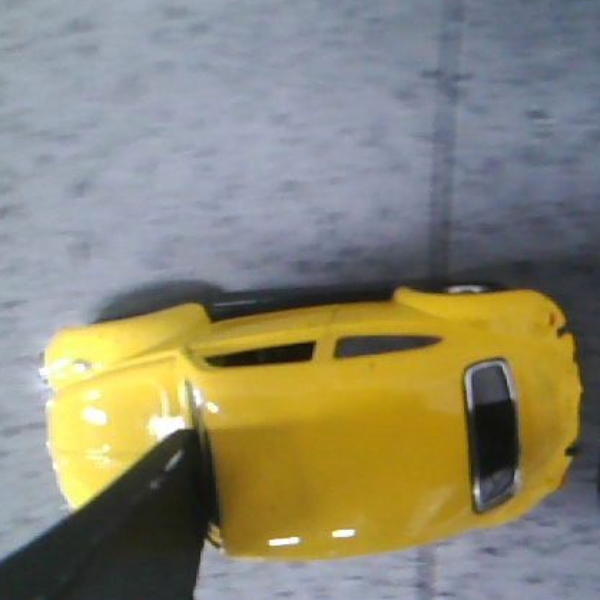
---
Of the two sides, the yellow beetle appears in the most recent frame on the right.
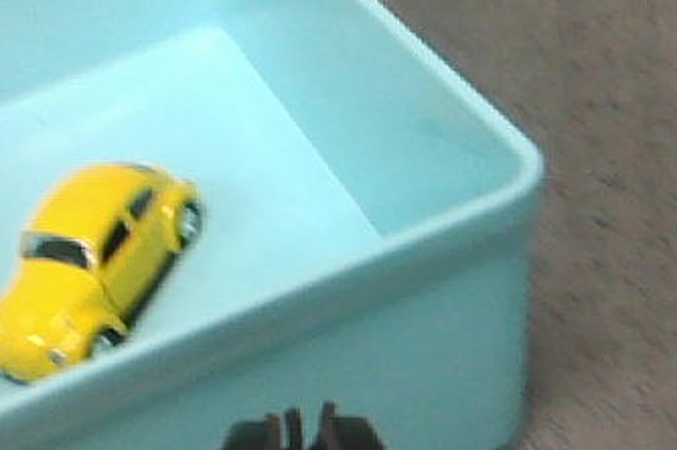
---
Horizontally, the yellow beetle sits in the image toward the left.
